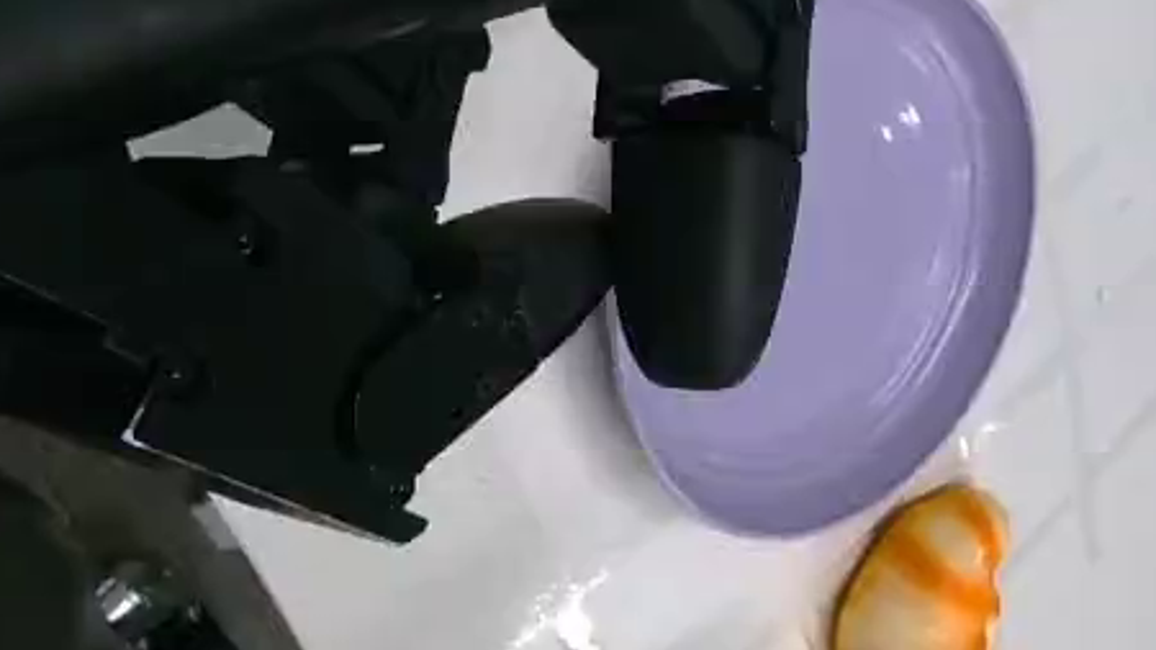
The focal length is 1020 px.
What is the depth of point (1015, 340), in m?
0.45
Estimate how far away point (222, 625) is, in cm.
86.6
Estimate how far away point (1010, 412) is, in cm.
46.0
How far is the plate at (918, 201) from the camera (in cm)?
34.7
